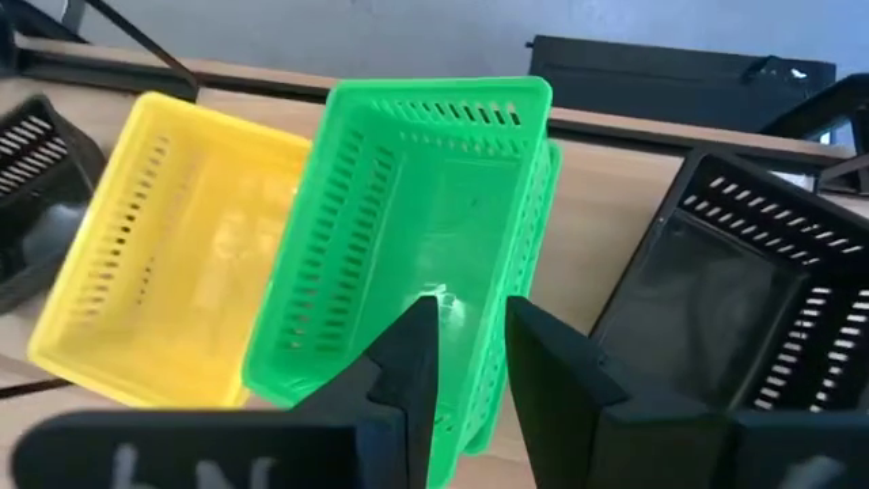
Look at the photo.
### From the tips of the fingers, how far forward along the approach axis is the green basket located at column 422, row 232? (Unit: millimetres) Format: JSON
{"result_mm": 157}

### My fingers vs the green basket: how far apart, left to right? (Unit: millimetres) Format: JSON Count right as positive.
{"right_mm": -16}

